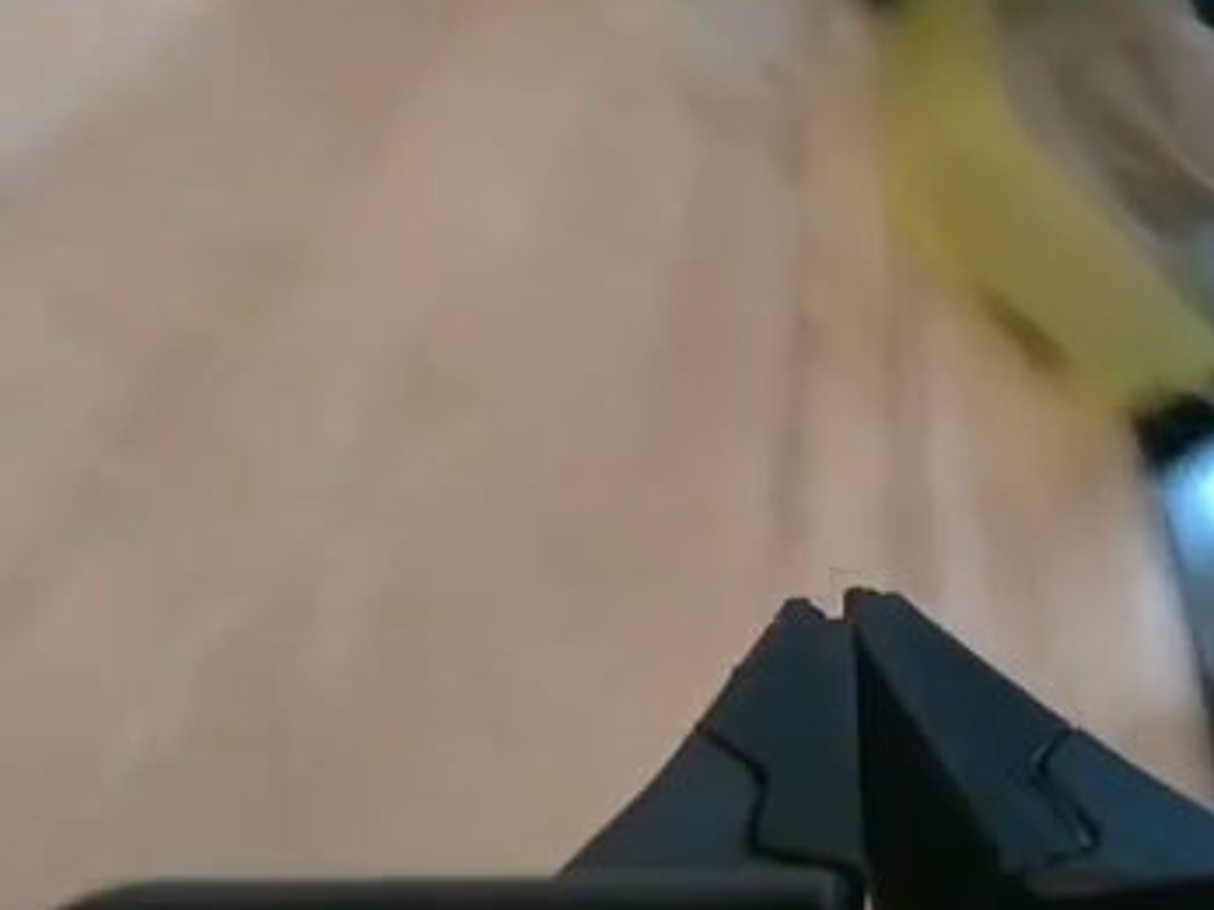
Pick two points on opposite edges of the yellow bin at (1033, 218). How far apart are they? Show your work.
Actual span ≈ 24.8 cm
Edges: (892, 25), (1153, 410)
Span in pixels = √((1153 - 892)² + (410 - 25)²) = 465 px
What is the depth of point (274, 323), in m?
0.224
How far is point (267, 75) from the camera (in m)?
0.262
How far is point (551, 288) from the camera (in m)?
0.297
